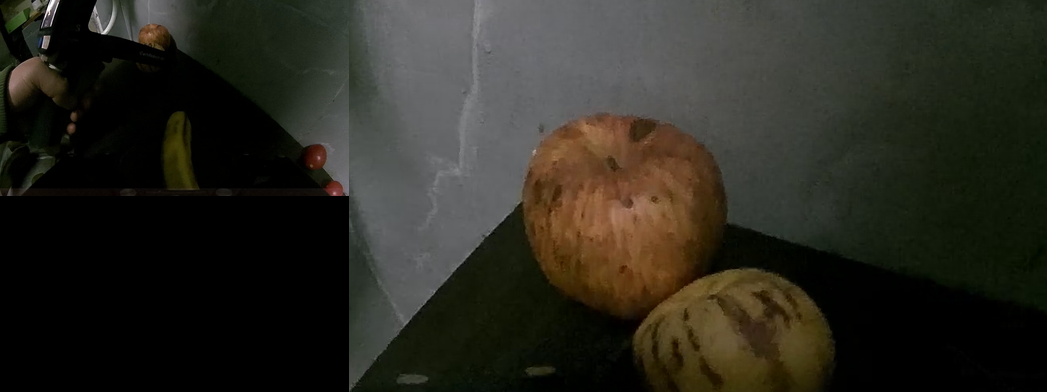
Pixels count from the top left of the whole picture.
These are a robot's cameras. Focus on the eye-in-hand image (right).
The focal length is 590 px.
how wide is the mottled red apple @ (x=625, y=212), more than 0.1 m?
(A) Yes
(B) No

B

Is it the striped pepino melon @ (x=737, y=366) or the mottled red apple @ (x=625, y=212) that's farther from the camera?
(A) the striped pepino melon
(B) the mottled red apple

B

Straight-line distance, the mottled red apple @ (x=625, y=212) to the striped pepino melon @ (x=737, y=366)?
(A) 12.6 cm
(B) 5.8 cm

B

